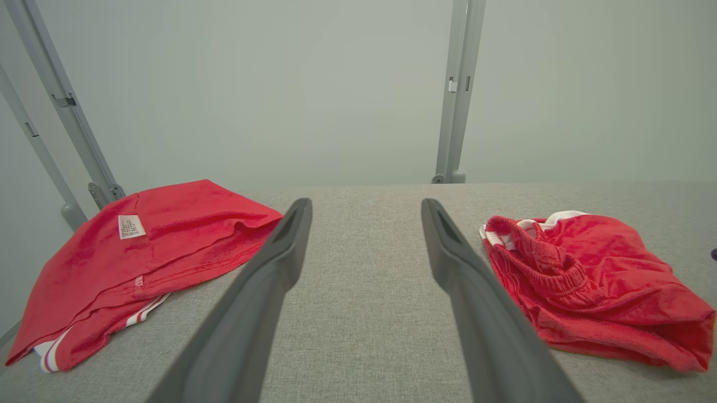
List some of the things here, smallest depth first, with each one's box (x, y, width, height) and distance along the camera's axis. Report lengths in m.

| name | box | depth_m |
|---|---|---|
| red shirt | [481, 212, 234, 160] | 0.214 |
| red shirt | [6, 180, 276, 192] | 0.303 |

